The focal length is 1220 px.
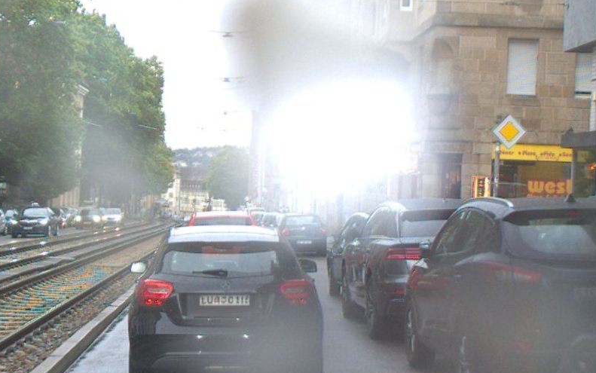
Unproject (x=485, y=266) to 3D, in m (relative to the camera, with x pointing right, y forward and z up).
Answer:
(1.47, 9.78, -0.60)

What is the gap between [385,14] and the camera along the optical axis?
1882 inches

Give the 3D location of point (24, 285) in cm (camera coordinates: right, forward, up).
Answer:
(-539, 2358, -186)

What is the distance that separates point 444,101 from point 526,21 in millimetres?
3572

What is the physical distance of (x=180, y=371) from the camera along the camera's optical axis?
1032 centimetres

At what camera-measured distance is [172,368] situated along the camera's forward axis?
10.2 metres

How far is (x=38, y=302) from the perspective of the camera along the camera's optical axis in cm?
2113

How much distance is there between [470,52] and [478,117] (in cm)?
204

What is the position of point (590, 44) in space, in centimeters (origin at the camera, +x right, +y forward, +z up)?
(553, 2383, 257)

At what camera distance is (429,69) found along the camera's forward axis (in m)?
41.0

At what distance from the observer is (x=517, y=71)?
1594 inches

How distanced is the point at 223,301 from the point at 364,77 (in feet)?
155

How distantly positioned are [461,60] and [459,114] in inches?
64.9

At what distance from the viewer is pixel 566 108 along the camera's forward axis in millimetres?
40369

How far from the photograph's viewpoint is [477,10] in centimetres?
4016

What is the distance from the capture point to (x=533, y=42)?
40.5 m

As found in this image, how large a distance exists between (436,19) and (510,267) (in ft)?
102
